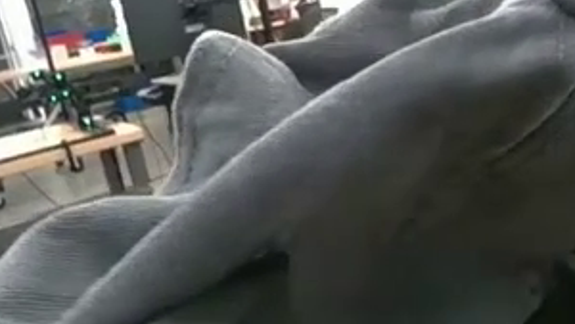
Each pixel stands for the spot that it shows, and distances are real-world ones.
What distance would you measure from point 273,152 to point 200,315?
0.028 metres

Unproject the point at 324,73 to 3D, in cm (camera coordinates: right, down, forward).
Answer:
(0.9, -2.0, 14.2)

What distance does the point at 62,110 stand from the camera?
346.8 centimetres

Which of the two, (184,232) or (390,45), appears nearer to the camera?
(184,232)

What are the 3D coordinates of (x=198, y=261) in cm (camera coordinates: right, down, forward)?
(-1.3, 1.5, 9.3)

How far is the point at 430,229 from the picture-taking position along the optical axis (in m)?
0.110

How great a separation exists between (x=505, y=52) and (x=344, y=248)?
43 mm

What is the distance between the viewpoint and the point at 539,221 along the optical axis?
0.371 ft

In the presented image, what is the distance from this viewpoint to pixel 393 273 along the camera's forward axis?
112 mm

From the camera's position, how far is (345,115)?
0.321ft

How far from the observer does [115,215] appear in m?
0.113

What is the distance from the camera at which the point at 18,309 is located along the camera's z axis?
0.107 m

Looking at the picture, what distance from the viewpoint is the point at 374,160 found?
0.099m

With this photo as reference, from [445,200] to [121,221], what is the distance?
5.7 centimetres

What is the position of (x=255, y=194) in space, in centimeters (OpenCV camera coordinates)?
(-0.4, 0.5, 9.5)

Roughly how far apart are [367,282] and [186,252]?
0.116 feet

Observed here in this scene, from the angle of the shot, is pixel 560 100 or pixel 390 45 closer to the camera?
pixel 560 100

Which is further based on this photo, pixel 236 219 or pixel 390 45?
pixel 390 45

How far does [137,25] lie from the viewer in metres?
3.212

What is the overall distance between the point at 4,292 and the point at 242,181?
1.81 inches
